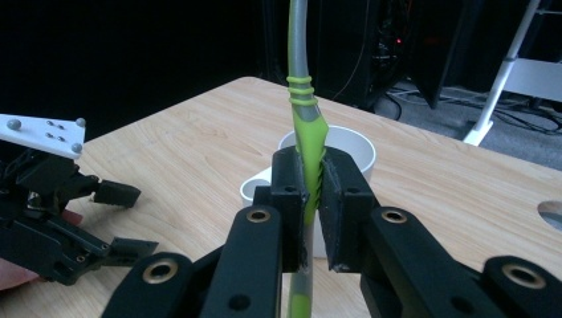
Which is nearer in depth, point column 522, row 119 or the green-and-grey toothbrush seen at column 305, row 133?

The green-and-grey toothbrush seen at column 305, row 133.

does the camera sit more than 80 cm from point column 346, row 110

No.

